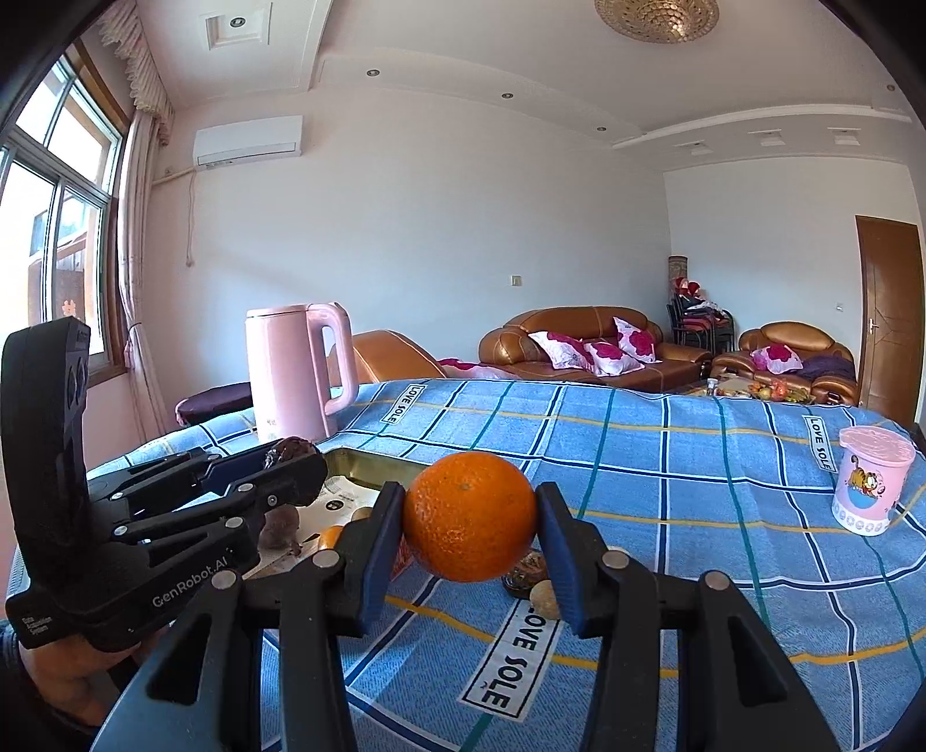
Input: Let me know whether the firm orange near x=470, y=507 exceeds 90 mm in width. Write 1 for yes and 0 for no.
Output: 0
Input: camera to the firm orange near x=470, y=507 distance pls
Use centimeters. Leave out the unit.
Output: 10.1
